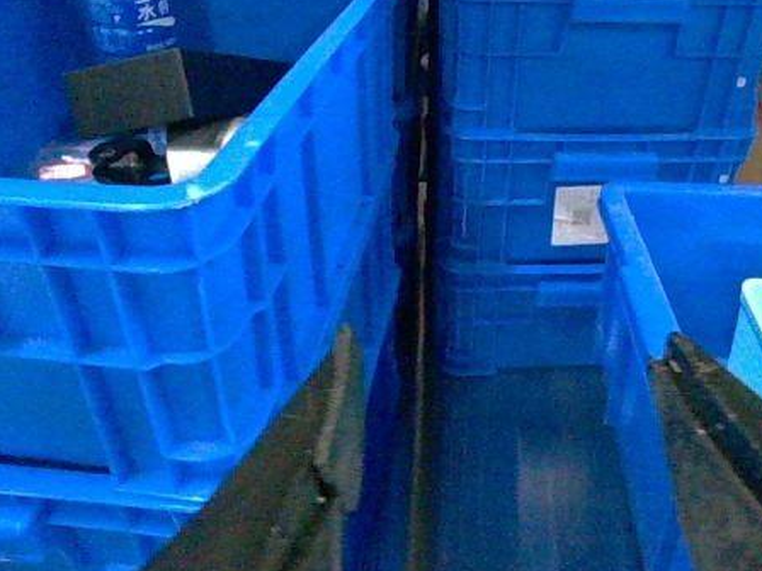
Operator: Please estimate how far the ribbed crate at column 145, row 230 lies ahead of the gripper tips along its pointing axis. (Unit: cm) No need to be exact. Don't use digits.
Robot: Thirteen centimetres
Operator: Which way is the ribbed crate at column 145, row 230 from the gripper, left or right?
Robot: Left
